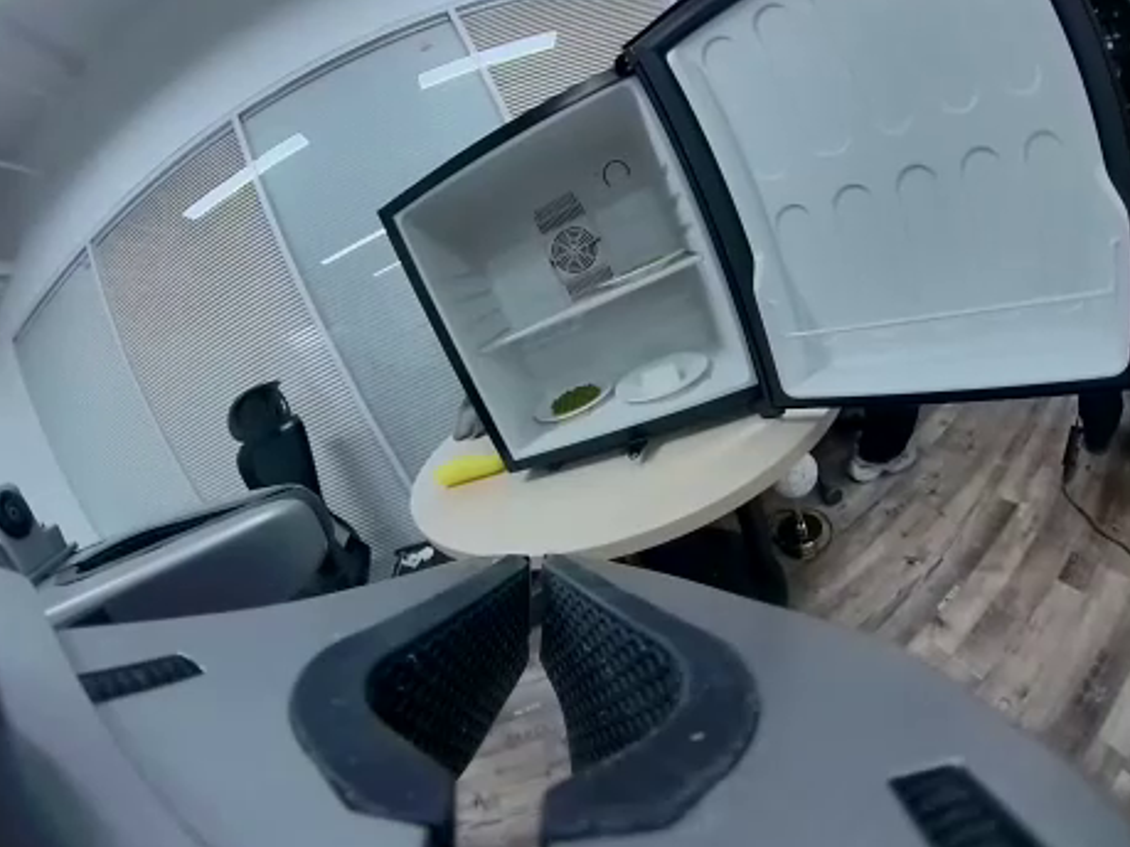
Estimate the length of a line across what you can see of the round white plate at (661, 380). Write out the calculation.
Real span: about 14.8 cm
Edges: (619, 395), (708, 359)
Span in the image = sqrt((708 - 619)^2 + (395 - 359)^2) = 96 px
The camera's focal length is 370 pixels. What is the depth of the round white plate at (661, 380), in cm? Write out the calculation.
Depth = focal length * real span / span in the image = 370 * 14.8 / 96 = 57.0 cm
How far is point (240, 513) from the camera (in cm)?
8.2
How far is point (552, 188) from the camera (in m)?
0.615
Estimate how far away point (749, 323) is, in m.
0.393
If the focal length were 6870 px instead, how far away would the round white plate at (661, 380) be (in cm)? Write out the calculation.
Depth = focal length * real span / span in the image = 6870 * 14.8 / 96 = 1059.1 cm
